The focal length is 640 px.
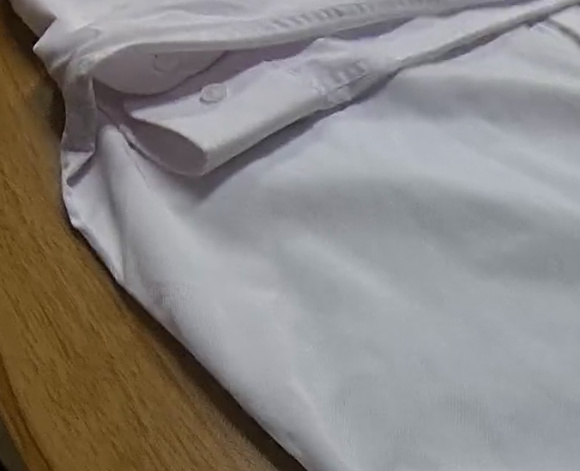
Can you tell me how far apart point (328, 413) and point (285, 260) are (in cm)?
5.8

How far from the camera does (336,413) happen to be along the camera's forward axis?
186mm

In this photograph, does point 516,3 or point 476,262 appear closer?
point 476,262

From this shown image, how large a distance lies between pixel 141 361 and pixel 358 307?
0.074m

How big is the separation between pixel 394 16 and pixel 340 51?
0.042 metres

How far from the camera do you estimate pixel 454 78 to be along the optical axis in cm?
27.7

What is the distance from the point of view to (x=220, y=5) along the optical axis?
0.290 m

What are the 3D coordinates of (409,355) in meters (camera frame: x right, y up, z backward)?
(0.038, -0.038, -0.198)

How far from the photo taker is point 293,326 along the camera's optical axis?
205 mm

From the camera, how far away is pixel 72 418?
192 millimetres

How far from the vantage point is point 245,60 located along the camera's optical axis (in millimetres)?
274

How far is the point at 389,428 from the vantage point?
0.600 ft

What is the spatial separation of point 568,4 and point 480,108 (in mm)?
131

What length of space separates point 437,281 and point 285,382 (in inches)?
2.54

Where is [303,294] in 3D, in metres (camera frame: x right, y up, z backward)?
(0.004, -0.020, -0.213)

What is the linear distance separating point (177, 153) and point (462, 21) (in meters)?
0.161

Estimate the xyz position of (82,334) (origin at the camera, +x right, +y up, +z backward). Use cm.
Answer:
(-7.2, -3.0, -21.1)

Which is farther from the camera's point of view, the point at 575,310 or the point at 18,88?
the point at 18,88

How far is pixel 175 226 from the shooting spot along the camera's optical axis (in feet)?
0.747

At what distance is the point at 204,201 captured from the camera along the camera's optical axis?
0.773ft

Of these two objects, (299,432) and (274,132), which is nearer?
(299,432)
